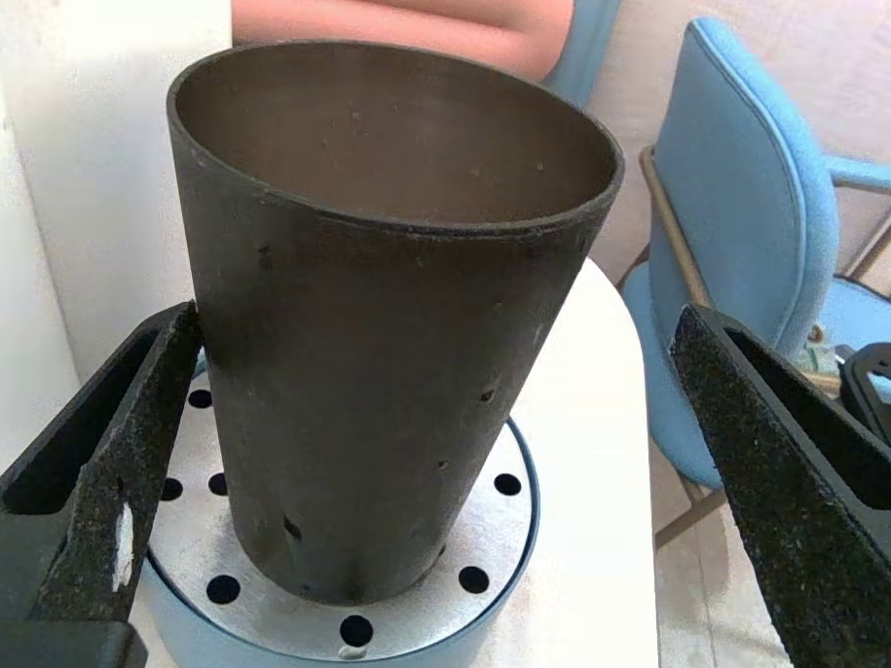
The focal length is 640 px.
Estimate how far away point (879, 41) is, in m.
0.918
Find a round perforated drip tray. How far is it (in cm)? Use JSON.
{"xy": [503, 518], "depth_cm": 18.4}
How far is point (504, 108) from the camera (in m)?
0.119
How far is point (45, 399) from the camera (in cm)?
14.0
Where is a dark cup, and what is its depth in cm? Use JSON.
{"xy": [377, 333], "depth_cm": 8.9}
